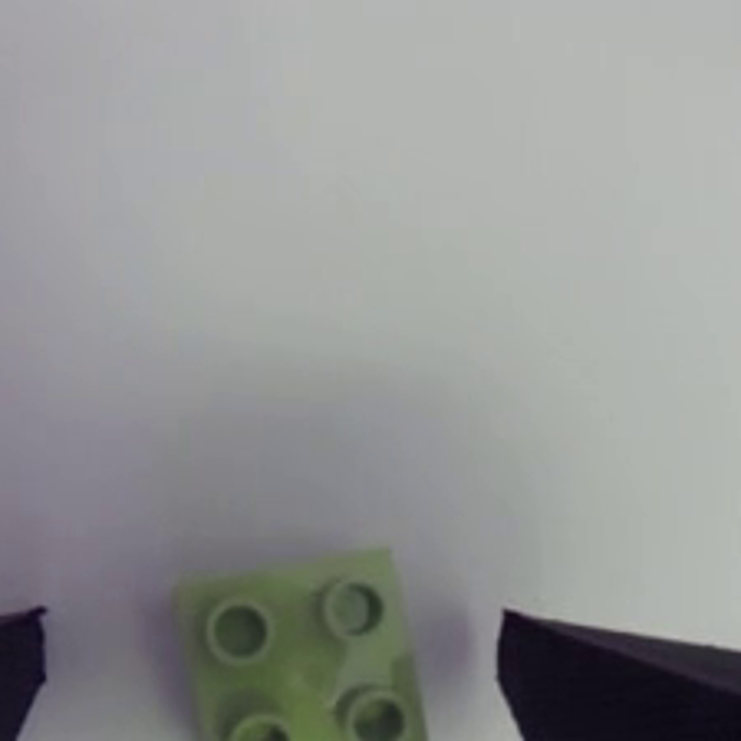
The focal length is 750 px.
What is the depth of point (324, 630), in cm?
10.4
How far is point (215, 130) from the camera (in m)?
0.139
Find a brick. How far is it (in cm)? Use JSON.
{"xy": [307, 670], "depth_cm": 10.3}
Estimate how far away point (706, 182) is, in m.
0.153
